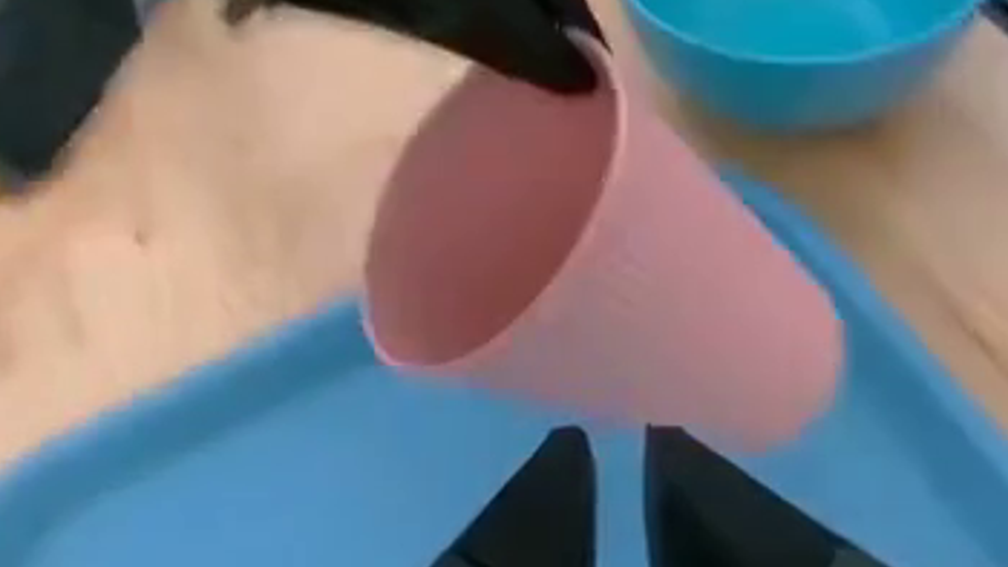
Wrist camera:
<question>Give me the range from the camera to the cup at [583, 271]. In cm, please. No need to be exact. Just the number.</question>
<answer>18</answer>
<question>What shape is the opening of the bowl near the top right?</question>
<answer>The bowl's opening is round, though part of it is cut off by the edge of the photo.</answer>
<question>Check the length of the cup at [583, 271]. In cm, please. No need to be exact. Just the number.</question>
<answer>12</answer>
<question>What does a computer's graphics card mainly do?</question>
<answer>It mainly processes and produces the images shown on the screen.</answer>
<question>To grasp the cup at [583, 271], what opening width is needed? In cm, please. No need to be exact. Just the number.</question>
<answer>7</answer>
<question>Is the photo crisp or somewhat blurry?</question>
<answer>The photo is somewhat blurry, with soft edges on many of the objects.</answer>
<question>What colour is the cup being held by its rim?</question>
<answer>Pink</answer>
